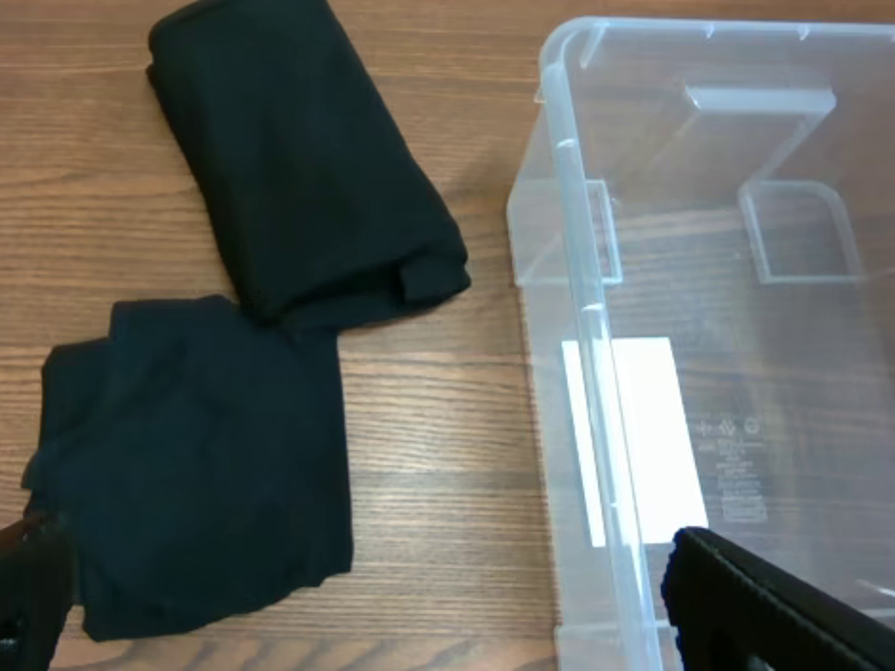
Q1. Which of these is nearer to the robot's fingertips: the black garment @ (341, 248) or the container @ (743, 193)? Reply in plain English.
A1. Of the black garment @ (341, 248) and the container, the one closer to the gripper's fingertips is the black garment.

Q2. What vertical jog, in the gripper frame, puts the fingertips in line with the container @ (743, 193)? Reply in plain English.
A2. The up/down offset of the container @ (743, 193) from the tool axis, in the gripper's frame, is 1.2 inches down.

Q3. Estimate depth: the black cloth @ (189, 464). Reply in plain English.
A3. The z-distance from the camera to the black cloth @ (189, 464) is 12.6 inches.

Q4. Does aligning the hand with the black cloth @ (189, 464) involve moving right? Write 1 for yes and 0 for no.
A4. 0

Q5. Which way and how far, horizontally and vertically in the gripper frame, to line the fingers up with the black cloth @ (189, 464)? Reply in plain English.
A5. The alignment correction needed for the black cloth @ (189, 464) in the gripper's frame is 3.6 inches left and 5.2 inches down.

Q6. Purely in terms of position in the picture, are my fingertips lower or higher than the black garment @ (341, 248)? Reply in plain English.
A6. In the picture, the fingertips appear lower than the black garment @ (341, 248).

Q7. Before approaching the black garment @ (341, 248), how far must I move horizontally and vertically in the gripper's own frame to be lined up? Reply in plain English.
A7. Aligning the claw with the black garment @ (341, 248) in the tool frame takes 0.6 inches left and 1.5 inches down.

